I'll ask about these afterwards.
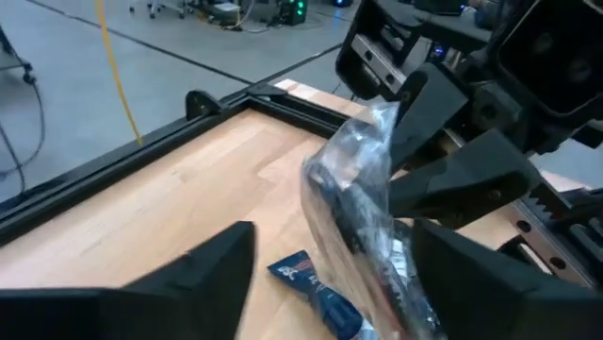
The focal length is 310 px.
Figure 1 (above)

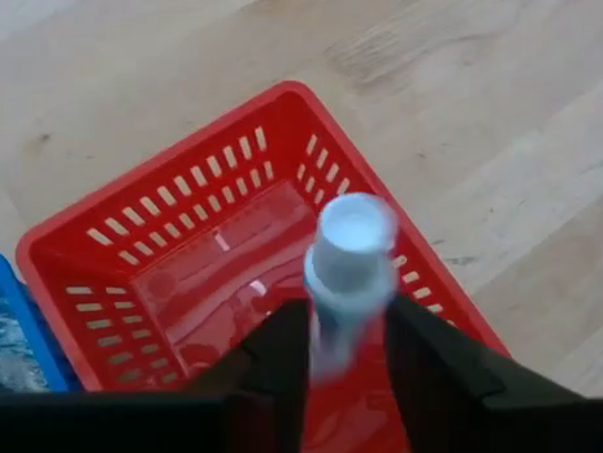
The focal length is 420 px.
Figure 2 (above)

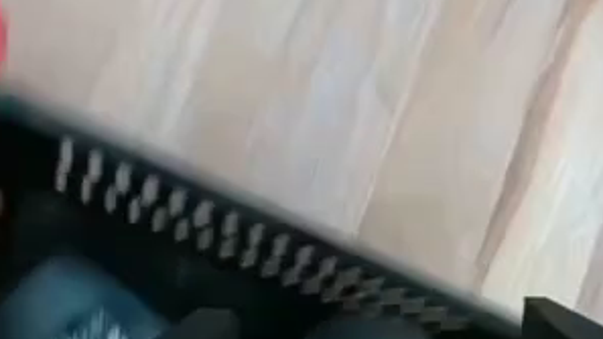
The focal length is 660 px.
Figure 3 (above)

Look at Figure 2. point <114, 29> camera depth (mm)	219
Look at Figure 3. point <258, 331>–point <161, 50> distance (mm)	91
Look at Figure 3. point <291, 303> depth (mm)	207
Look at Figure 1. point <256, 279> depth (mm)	300
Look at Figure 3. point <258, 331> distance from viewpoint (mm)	202
